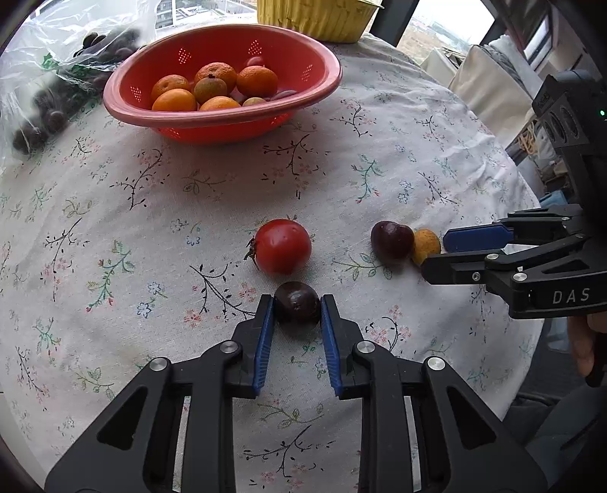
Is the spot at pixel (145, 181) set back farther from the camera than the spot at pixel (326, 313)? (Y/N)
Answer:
Y
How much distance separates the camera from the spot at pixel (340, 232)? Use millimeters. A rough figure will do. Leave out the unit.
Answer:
157
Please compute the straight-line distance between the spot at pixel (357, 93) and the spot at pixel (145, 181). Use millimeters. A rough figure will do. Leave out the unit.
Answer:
239
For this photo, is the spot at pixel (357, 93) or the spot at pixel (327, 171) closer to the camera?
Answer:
spot at pixel (327, 171)
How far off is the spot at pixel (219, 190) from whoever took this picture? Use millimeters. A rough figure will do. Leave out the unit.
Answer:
152
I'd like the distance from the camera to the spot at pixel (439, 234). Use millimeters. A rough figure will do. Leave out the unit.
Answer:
170
